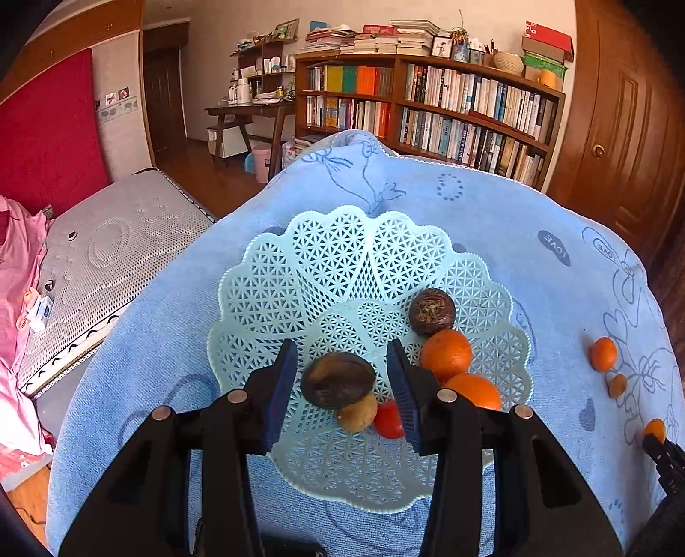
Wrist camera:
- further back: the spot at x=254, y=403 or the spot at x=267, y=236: the spot at x=267, y=236
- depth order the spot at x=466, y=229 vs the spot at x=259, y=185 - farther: the spot at x=259, y=185
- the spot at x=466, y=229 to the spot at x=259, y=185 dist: 217.9 cm
